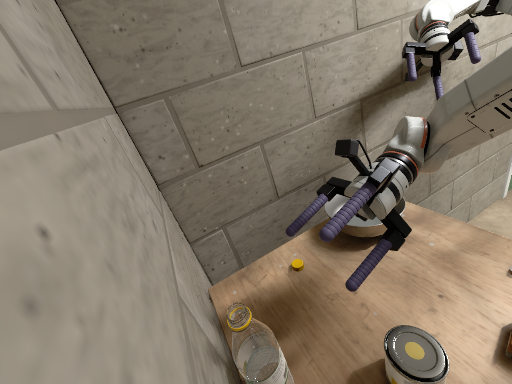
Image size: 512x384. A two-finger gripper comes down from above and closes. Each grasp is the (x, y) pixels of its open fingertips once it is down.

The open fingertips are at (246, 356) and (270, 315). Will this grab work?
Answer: No

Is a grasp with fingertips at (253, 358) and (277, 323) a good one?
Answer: No

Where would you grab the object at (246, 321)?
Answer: [[225, 340], [261, 314]]

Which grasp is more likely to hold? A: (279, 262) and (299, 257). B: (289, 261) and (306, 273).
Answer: B

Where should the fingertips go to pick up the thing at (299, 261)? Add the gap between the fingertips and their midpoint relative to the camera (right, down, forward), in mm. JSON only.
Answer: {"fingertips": [[287, 269], [308, 264]], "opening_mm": 53, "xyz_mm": [107, 191, 591]}

